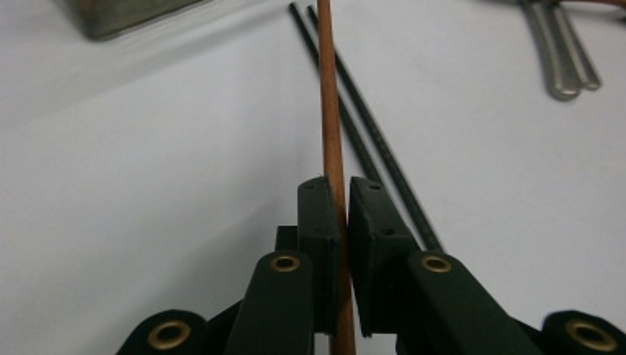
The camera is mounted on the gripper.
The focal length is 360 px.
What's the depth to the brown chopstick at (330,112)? 13.5 centimetres
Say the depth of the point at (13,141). 14.5 centimetres
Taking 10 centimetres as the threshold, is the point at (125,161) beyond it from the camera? Yes
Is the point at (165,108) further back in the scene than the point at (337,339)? Yes
